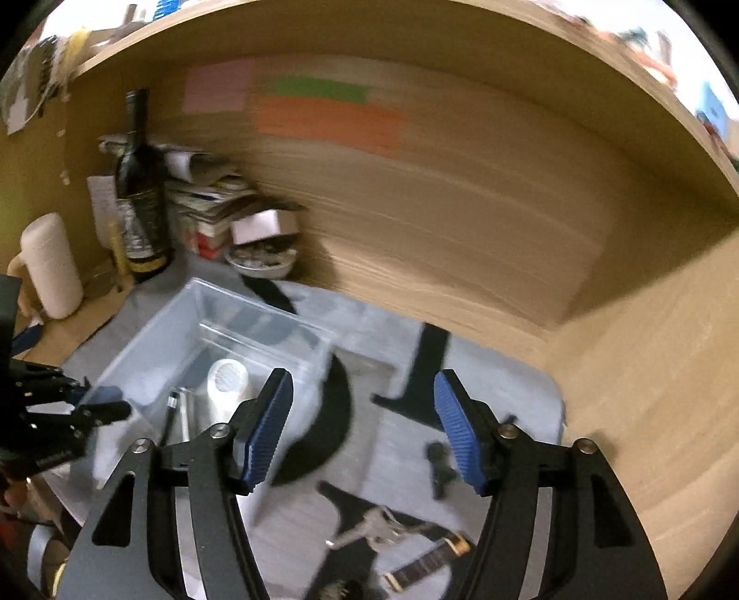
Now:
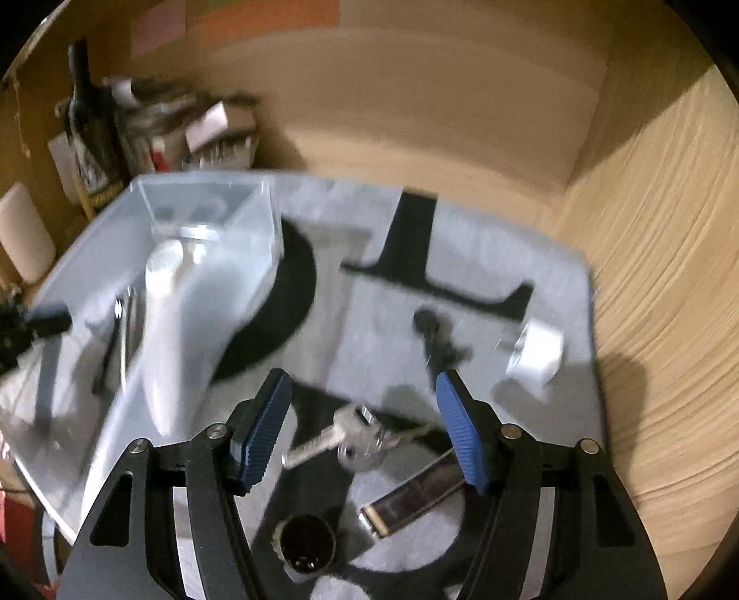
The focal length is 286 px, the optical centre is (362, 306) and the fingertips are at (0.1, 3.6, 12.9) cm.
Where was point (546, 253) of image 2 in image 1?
[531, 386]
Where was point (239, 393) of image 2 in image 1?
[292, 495]
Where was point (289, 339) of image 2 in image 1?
[332, 457]
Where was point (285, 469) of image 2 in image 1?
[331, 549]
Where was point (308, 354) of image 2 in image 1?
[347, 470]
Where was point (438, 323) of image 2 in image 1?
[445, 453]
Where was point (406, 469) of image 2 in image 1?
[414, 550]
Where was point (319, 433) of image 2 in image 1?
[354, 526]
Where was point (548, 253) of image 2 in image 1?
[532, 387]
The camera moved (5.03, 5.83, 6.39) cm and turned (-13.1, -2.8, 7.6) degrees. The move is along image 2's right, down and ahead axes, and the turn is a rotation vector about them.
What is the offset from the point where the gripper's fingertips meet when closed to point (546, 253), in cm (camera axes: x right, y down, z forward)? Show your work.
Same point in image 1: (531, 386)
Lens distortion: too large to triangulate
Estimated depth ≈ 24.0 cm
Right of the camera ≈ 18.4 cm
Down from the camera ≈ -5.4 cm
From the fingertips = (right, down, depth) - fingertips = (18.4, -5.4, 24.0) - (0.1, 3.6, 12.9) = (18.3, -9.0, 11.1) cm
Between the fingers? no
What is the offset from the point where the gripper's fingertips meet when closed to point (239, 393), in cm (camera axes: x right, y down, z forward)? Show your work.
Same point in image 1: (292, 495)
Lens distortion: large, but it mostly cancels out here
Corrected for the turn = (292, 495) rotated by (13.1, 2.8, -7.6) degrees = (332, 417)
Shift in x = 332 - 239 = 93 px
Pixels from centre = 332 - 362 = -30 px
Depth = (focal length × move right - pixels from centre × move ahead) / shift = (286 × 5.03 - (-30) × 6.39) / 93 = (1438.58 - (-191.7)) / 93 = 1630.28 / 93 = 17.5 cm
Right of the camera ≈ -8.4 cm
Down from the camera ≈ 5.9 cm
From the fingertips = (right, down, depth) - fingertips = (-8.4, 5.9, 17.5) - (0.1, 3.6, 12.9) = (-8.5, 2.3, 4.6) cm
Between the fingers? no
